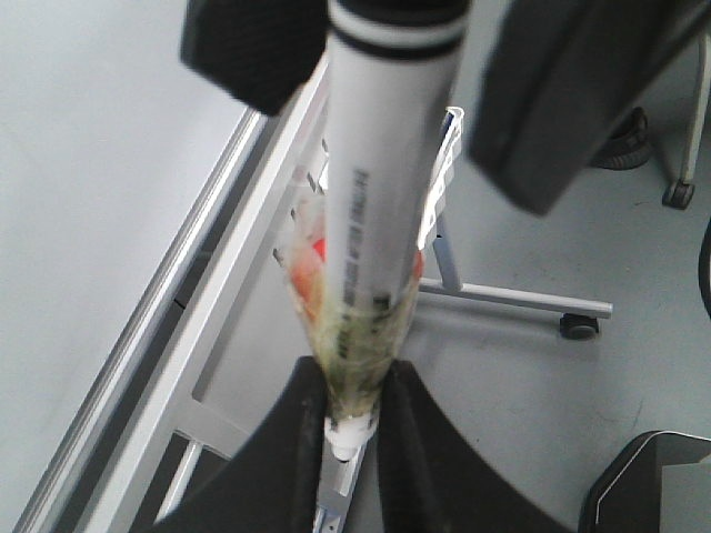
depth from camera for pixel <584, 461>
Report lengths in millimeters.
about 959 mm
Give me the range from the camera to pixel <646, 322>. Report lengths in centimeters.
about 106.7 cm
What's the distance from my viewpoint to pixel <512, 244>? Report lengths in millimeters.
about 1227 mm
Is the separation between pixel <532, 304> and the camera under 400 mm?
no
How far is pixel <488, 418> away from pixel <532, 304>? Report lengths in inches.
about 9.3 in
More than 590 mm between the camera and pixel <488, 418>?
yes
